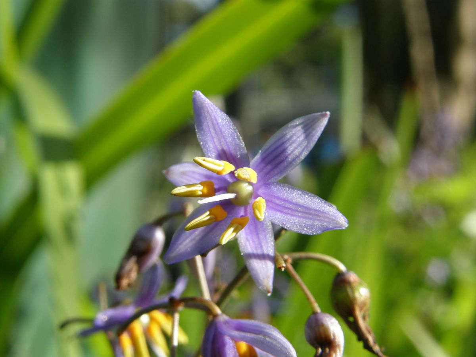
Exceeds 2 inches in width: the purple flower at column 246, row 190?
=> no
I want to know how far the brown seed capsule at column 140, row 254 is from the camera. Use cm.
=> 8.8
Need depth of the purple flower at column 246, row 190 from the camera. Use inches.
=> 3.1
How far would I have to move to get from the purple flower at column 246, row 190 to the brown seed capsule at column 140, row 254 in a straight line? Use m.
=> 0.017
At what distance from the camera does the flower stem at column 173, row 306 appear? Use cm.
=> 7.9
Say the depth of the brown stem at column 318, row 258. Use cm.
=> 8.2
